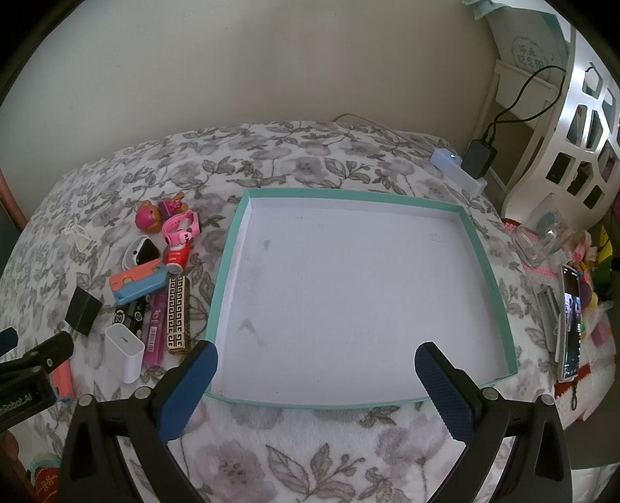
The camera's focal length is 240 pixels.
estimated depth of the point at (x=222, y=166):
14.0in
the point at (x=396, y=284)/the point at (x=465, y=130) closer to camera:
the point at (x=396, y=284)
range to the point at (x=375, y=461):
5.9in
